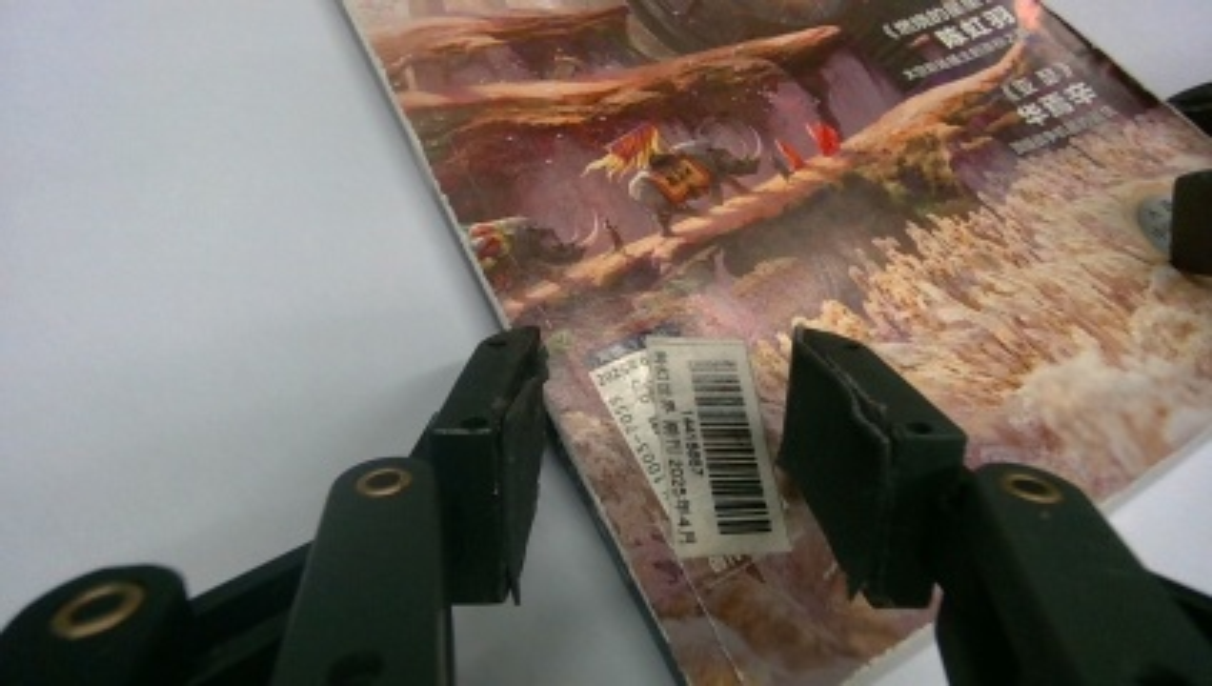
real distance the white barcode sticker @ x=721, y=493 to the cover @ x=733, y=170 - 7.6cm
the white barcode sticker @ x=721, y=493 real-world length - 3.6cm
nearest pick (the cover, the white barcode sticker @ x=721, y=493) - the white barcode sticker
